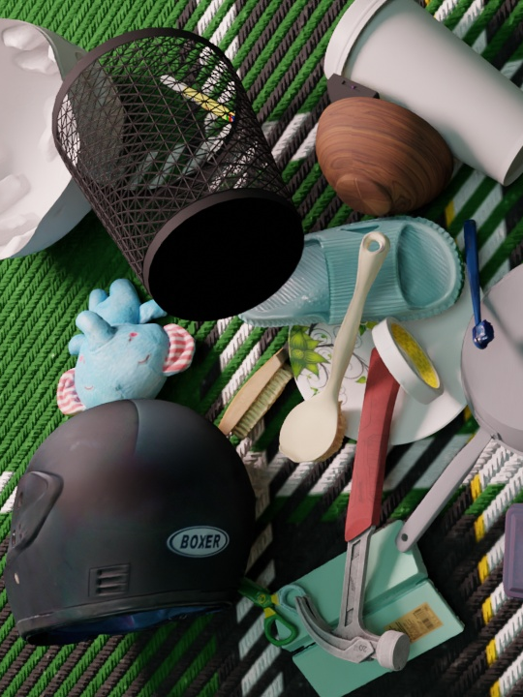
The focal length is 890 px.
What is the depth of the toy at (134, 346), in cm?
106.3
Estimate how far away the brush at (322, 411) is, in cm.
88.6
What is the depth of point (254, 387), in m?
0.987
